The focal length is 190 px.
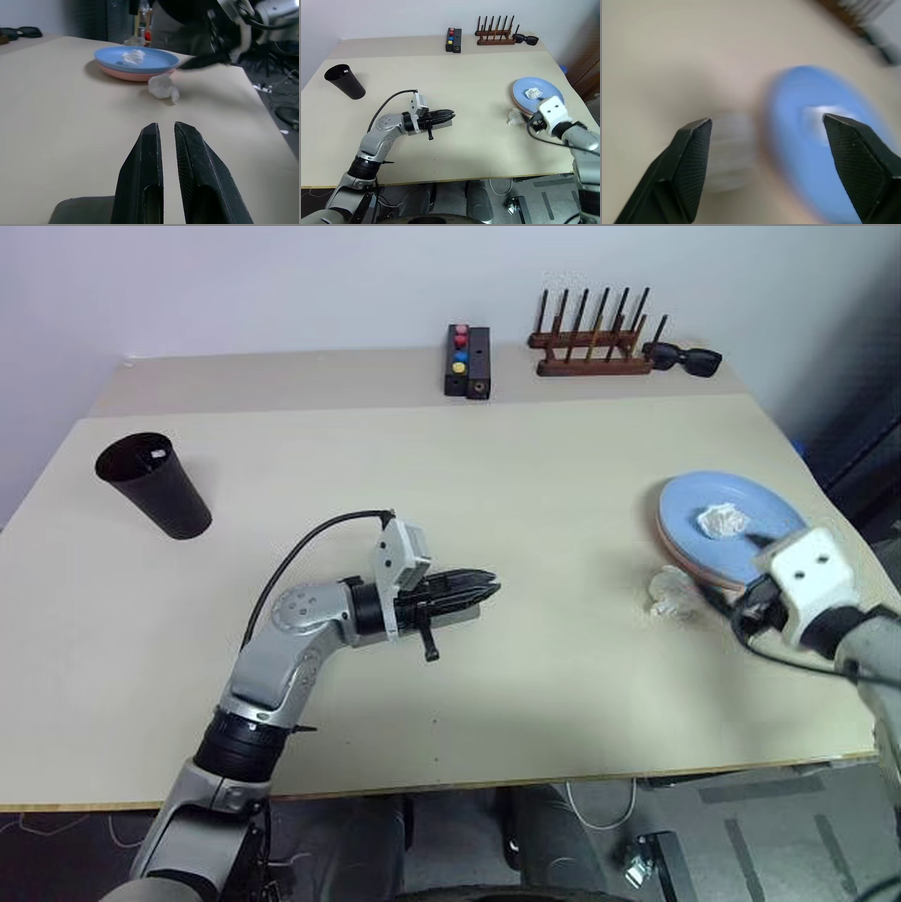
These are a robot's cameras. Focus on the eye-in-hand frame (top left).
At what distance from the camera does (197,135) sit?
0.079m

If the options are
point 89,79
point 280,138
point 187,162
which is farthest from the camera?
point 89,79

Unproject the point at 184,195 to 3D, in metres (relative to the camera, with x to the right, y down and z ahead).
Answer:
(0.012, 0.032, 0.069)

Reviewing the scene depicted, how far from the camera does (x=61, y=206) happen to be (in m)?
0.118

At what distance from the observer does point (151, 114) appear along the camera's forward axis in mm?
281

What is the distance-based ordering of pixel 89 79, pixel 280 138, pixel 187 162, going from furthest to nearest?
pixel 89 79 > pixel 280 138 > pixel 187 162

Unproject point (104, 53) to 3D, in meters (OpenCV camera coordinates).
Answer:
(-0.119, -0.146, 0.460)

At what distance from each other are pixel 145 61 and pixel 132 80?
118mm

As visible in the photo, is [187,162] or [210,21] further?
[210,21]

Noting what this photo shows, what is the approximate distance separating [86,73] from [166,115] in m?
0.211

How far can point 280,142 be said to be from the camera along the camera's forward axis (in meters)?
0.259

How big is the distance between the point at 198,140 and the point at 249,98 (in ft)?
1.093

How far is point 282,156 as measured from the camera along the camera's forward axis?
23.2cm

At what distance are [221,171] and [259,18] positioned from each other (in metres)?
0.292

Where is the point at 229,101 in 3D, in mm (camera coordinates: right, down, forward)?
(142, -19, 338)

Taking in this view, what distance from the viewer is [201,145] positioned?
0.238 feet

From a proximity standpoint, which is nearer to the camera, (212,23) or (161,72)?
(212,23)

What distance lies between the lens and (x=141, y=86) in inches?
14.03

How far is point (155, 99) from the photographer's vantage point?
0.319 meters

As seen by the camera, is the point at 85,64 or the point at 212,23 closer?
the point at 212,23

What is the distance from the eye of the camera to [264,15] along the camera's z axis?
269 mm

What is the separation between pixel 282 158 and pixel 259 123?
0.239 ft

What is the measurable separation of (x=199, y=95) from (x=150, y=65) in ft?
0.515
